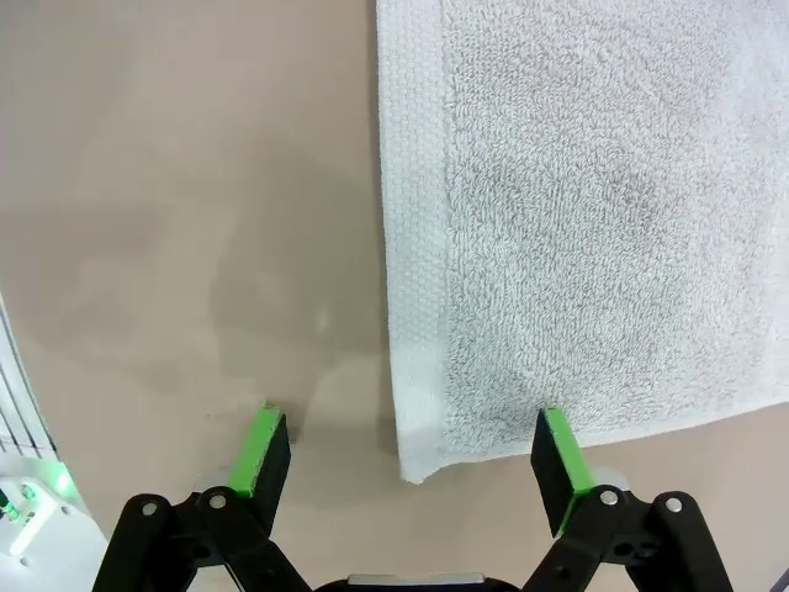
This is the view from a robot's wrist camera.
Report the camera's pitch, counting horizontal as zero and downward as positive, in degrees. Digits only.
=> 69
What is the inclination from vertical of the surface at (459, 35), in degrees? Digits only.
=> 85
